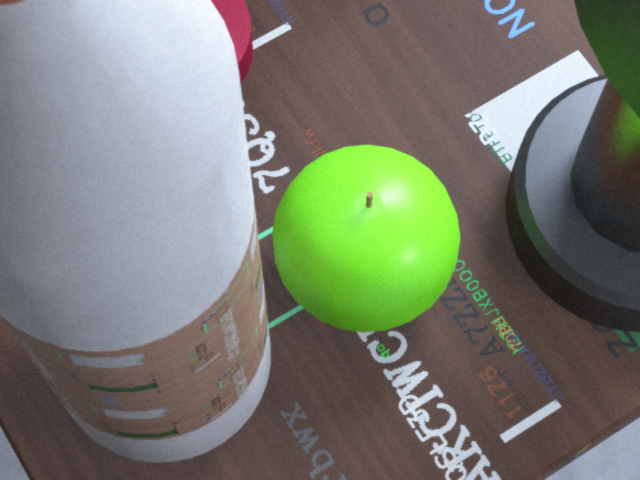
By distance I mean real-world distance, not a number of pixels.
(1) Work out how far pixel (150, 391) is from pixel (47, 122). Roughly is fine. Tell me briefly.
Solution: My estimate is 16 cm.
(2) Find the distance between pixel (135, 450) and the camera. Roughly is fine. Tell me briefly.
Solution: It's roughly 50 cm from the lens.
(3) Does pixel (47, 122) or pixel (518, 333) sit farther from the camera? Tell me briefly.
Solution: Pixel (518, 333) is the more distant one.
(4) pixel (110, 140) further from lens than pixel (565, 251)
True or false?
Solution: False
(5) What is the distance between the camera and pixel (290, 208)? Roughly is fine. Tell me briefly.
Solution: Approximately 50 cm.
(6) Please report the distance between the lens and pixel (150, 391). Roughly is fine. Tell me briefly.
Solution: The depth is 42 cm.
